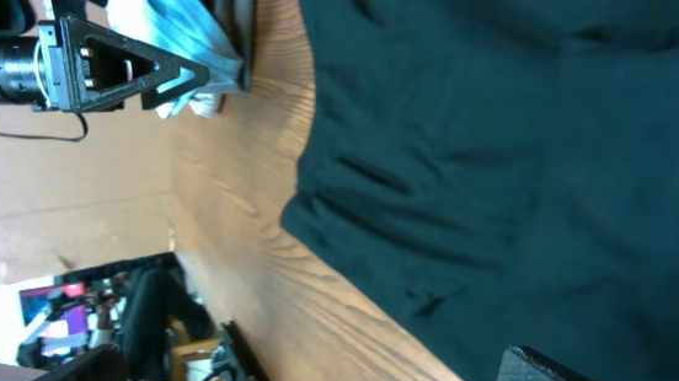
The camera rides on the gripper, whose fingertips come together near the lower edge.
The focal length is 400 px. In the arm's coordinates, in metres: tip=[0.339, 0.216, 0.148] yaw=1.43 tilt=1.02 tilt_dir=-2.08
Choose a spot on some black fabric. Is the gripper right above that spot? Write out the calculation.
Black fabric: pixel (501, 202)
Spot straight below the gripper: (584, 281)
Offset right in the picture ~ -0.044 m
Offset up in the picture ~ 0.032 m
Picture right, in the arm's axes = (cos(yaw), sin(yaw)) = (cos(1.43), sin(1.43)) = (0.140, 0.990)
Picture up, in the arm's axes = (-sin(yaw), cos(yaw)) = (-0.990, 0.140)
Move = offset right * picture right + offset up * picture up = -0.044 * (0.140, 0.990) + 0.032 * (-0.990, 0.140) = (-0.038, -0.039) m
Target = tip + move = (0.339, 0.216) + (-0.038, -0.039) = (0.301, 0.177) m
Length of the move = sqrt((-0.038)**2 + (-0.039)**2) = 0.054 m
Lined up (within 0.02 m)? 0.054 >= 0.02, so no
